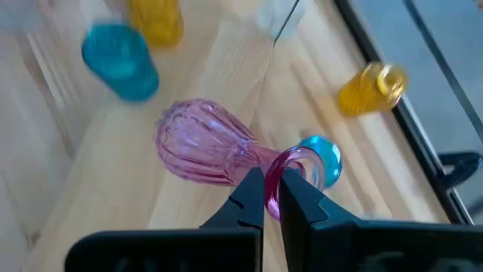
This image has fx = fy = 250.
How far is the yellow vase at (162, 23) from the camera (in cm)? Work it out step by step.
Real span ≈ 6.3 cm
Edge pixels: (132, 23), (183, 23)
Span in pixels = 183 - 132 = 51 px
Depth = focal length · real span / span in pixels = 250 · 6.3 / 51 = 30.9 cm
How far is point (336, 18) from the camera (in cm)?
46.0
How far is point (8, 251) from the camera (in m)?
0.310
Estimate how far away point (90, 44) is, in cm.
22.9
